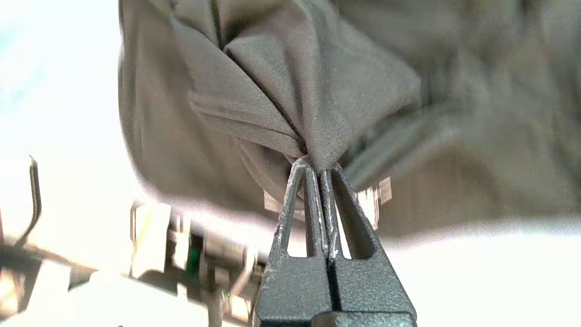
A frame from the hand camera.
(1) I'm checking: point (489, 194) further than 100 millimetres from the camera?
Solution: Yep.
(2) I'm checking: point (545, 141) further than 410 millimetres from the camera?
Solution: Nope.
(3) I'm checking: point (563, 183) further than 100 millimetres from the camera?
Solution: Yep.
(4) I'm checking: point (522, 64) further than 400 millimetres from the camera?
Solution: Nope.
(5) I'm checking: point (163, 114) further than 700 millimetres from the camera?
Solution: Nope.
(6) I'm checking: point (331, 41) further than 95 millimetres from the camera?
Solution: Yep.
